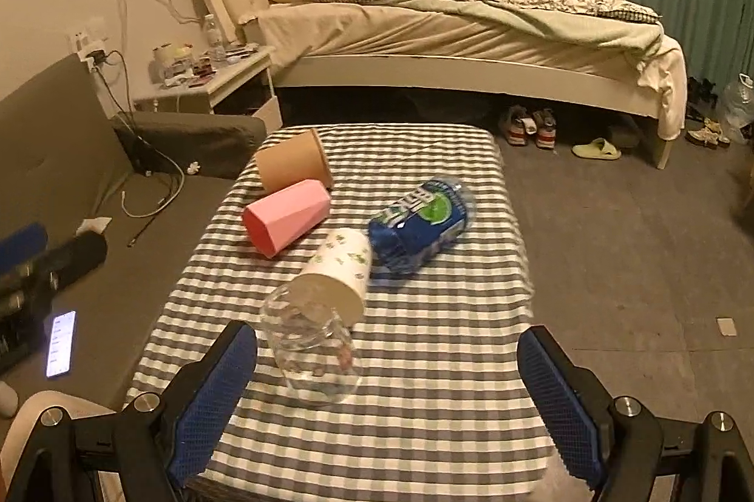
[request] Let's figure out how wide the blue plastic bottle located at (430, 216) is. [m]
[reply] 0.067
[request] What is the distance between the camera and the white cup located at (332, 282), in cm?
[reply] 31.6
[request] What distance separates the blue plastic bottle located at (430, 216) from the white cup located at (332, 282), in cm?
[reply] 12.2
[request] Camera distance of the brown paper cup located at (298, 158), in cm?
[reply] 45.6
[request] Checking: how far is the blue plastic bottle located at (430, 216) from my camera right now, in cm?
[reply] 37.5
